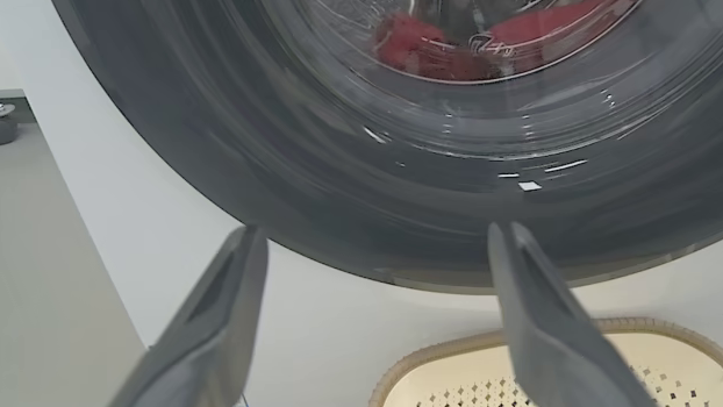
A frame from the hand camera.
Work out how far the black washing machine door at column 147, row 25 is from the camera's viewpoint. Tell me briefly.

Maybe 10.7 inches.

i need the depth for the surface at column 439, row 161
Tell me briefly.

Roughly 13.5 inches from the viewpoint.

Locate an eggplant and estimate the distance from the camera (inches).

This photo doesn't show any eggplant.

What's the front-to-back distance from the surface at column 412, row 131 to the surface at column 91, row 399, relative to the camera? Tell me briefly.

Around 8.4 inches deeper.

